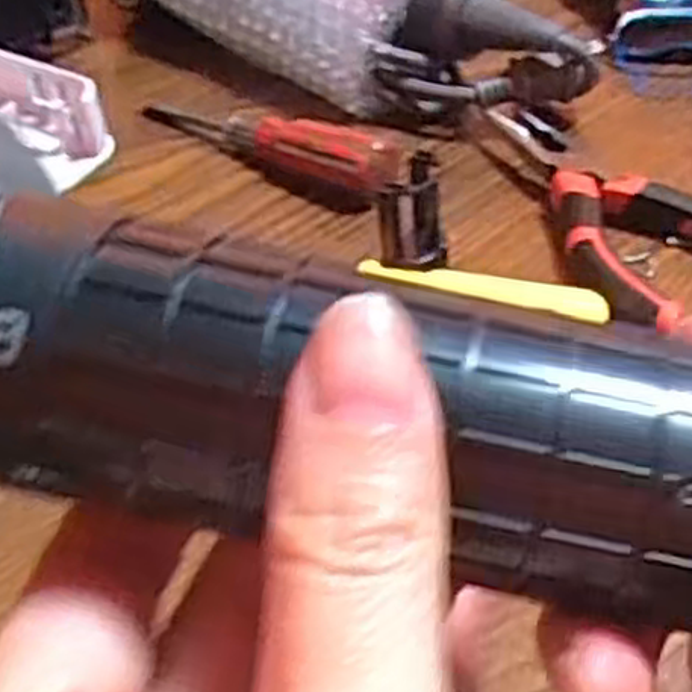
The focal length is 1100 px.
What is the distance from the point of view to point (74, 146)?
41.1cm

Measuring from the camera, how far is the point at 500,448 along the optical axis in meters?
0.120

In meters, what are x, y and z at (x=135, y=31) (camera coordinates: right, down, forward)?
(-0.105, -0.158, 0.563)

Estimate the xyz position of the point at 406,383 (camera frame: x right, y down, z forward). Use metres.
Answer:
(0.006, 0.004, 0.114)

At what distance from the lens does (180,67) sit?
543mm

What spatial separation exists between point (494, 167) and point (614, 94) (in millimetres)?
85

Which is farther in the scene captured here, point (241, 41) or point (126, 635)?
point (241, 41)

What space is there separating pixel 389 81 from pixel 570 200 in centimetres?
11.2

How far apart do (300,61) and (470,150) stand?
0.291 feet

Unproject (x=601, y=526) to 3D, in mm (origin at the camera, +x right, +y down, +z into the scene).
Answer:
(28, 20, 121)

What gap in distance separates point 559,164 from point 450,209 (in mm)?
46

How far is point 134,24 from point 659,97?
264 mm

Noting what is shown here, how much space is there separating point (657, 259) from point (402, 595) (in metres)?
0.305

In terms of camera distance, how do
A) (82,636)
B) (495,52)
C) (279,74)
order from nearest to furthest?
(82,636) → (495,52) → (279,74)

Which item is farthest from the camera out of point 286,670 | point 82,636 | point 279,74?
point 279,74

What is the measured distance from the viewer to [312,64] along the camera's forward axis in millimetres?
482

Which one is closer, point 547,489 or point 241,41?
point 547,489

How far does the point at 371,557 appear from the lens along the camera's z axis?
0.106m

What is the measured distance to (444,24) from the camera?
0.458 m

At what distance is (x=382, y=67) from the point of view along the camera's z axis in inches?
18.39

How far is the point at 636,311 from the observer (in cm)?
34.7

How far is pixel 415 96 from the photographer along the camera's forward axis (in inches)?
18.59
